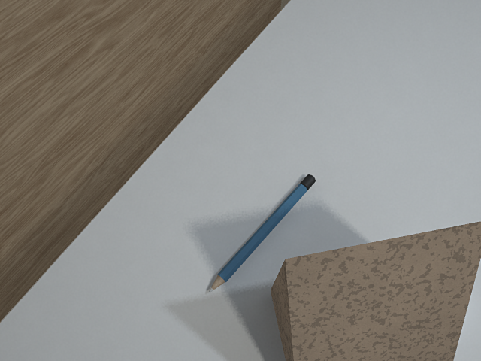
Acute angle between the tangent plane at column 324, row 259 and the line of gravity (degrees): 38°
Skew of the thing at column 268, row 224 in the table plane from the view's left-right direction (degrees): 48°
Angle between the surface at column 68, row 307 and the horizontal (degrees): 0°
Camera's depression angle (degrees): 64°
